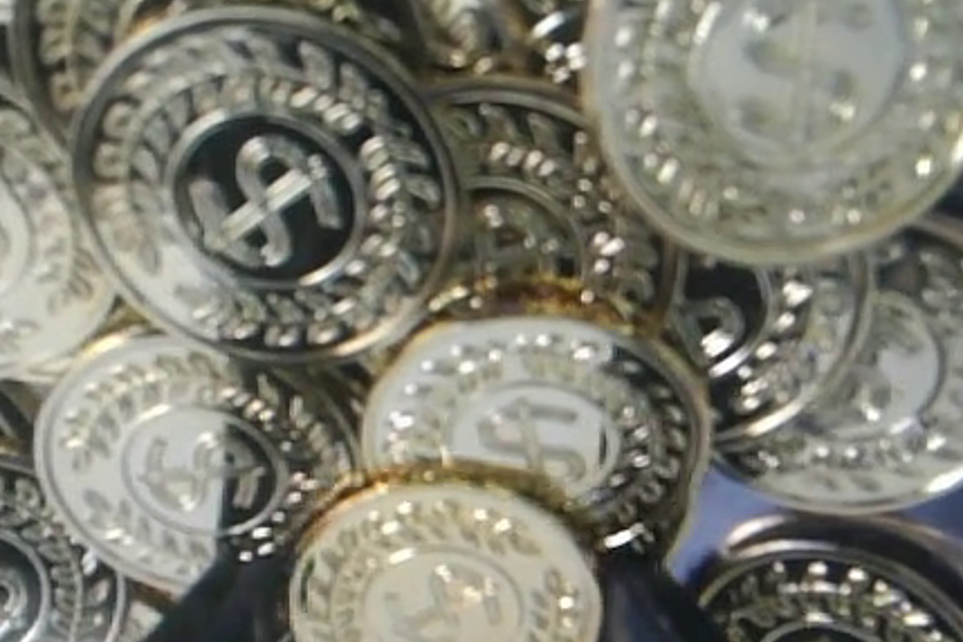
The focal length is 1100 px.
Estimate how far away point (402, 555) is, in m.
0.113
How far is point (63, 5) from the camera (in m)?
0.092
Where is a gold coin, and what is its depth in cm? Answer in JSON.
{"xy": [443, 595], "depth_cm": 11.5}
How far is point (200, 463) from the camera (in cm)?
11.4
